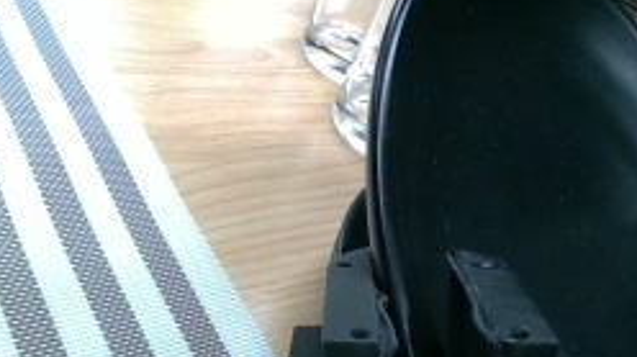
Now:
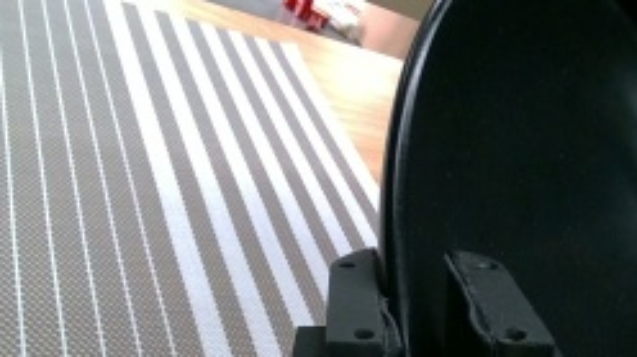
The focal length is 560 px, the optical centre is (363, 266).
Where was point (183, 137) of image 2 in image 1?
out of view
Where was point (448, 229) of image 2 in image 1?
moved
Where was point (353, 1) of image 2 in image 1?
out of view
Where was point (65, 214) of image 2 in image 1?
out of view
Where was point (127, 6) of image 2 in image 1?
out of view
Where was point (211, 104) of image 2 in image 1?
out of view
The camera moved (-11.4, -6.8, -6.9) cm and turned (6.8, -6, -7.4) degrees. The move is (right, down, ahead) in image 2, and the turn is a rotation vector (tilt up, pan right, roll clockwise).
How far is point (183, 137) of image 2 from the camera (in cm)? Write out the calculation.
Same point in image 1: out of view, so can't triangulate
Depth ≈ 31.4 cm
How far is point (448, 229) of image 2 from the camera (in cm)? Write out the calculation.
Same point in image 1: it moved, so can't triangulate
Depth ≈ 15.1 cm
